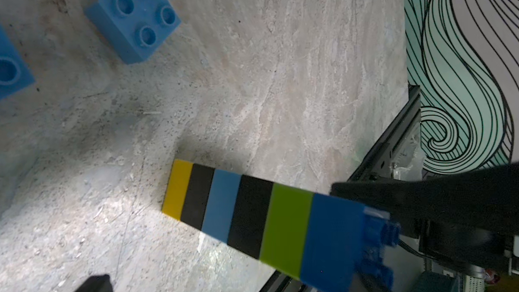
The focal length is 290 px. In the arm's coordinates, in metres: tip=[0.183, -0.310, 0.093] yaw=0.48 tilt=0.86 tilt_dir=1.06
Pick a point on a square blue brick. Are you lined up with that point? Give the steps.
Square blue brick: pixel (135, 14)
Where the gripper would land if it went straight down: (118, 218)
Gap right in the picture ≈ 0.000 m
Gap up in the picture ≈ 0.098 m
Picture right, in the arm's axes = (cos(yaw), sin(yaw)) = (cos(0.48), sin(0.48)) = (0.887, 0.462)
Picture up, in the arm's axes = (-sin(yaw), cos(yaw)) = (-0.462, 0.887)
Move = gap right × picture right + gap up × picture up = 0.000 × (0.887, 0.462) + 0.098 × (-0.462, 0.887) = (-0.045, 0.087) m
New position = tip + move = (0.183, -0.310) + (-0.045, 0.087) = (0.138, -0.223) m
Length of the move = √((-0.045)² + 0.087²) = 0.098 m
Lined up (within 0.02 m)? 0.098 ≥ 0.02, so no
